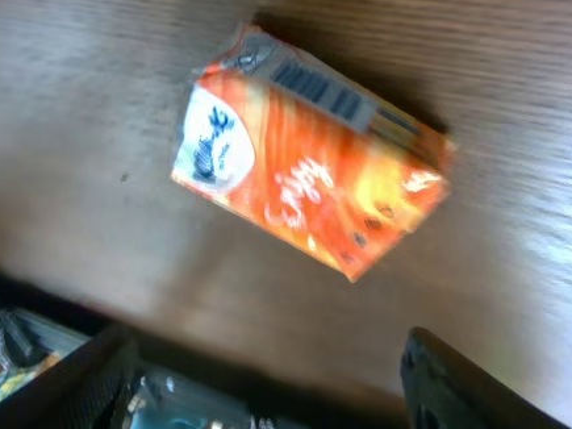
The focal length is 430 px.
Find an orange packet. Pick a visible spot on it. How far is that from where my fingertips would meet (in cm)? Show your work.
Where the fingertips would meet: pixel (264, 347), depth ≈ 9.5 cm
Orange packet: pixel (303, 153), depth ≈ 12.2 cm
Forward = object depth - fingertip depth = 12.2 - 9.5 = 2.7 cm
Right of the fingertips ≈ 1.1 cm
Down from the fingertips ≈ -4.5 cm
Straight-line distance = √(forward² + right² + down²) = √(2.7² + 1.1² + (-4.5)²) = 5.4 cm
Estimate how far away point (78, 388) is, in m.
0.069
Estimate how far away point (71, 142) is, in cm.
20.9
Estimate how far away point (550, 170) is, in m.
0.124
